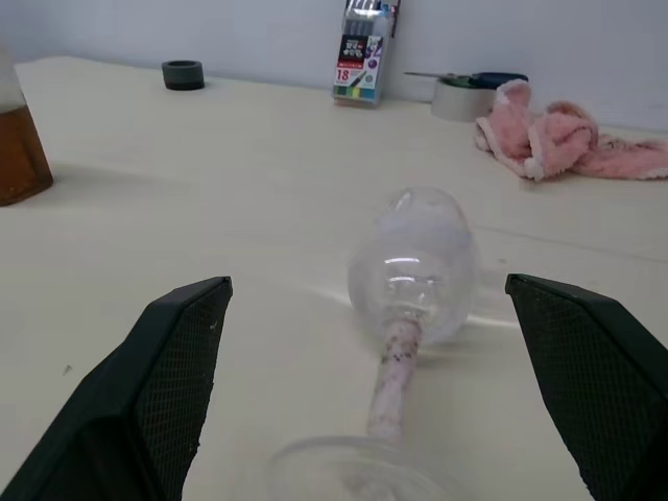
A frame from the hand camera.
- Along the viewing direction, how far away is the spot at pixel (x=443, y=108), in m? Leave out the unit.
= 0.638
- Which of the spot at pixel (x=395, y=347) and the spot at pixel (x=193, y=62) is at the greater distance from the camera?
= spot at pixel (x=193, y=62)
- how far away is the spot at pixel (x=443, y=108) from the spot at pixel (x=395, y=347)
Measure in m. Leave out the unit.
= 0.539
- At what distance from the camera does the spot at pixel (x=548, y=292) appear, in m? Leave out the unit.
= 0.086
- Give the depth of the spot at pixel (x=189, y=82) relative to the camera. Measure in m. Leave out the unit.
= 0.702
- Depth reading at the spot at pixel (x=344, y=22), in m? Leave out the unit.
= 0.648
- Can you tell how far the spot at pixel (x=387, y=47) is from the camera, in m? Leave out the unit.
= 0.690
